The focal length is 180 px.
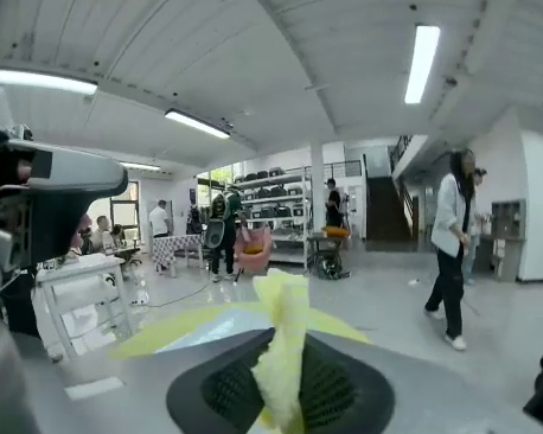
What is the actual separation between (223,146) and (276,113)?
1.724m

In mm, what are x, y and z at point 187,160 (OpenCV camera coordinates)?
(-2245, -1544, 4635)

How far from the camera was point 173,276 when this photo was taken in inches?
122.66

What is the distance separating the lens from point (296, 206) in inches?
138.30

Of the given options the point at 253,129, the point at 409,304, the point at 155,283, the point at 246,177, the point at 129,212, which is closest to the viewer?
the point at 409,304

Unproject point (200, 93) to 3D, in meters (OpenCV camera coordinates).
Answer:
(-1.015, -1.785, 2.292)

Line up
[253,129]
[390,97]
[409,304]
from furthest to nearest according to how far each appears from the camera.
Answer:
1. [253,129]
2. [390,97]
3. [409,304]

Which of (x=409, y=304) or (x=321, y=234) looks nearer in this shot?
(x=409, y=304)

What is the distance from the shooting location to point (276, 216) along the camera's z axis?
3668 mm

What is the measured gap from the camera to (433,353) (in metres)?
0.795

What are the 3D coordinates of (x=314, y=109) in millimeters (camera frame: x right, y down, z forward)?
(703, -1846, 2830)

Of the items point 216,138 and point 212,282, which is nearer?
point 212,282

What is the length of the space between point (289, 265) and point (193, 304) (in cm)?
210.9

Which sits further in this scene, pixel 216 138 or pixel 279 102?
pixel 216 138

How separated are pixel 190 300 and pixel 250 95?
2.993 metres

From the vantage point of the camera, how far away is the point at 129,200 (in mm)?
4951

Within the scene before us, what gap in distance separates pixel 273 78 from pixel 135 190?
528.1cm

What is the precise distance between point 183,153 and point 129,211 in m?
2.723

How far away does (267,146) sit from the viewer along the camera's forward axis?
13.785 feet

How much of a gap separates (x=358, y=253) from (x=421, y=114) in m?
2.918

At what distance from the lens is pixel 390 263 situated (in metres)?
2.986

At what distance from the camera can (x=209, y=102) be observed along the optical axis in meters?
2.549

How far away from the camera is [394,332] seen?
3.810 ft
